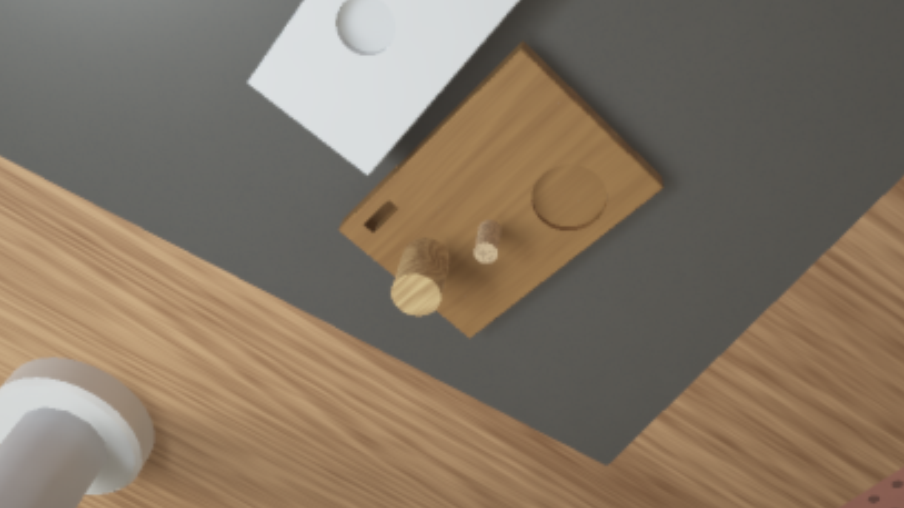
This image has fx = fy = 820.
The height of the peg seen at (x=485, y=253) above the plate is 0.020 metres.
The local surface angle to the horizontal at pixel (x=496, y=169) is 0°.
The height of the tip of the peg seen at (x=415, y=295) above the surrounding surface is 0.030 metres.
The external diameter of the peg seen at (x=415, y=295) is 0.021 metres.
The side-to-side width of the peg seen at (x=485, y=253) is 0.010 metres.
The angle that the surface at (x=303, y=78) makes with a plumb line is 90°.
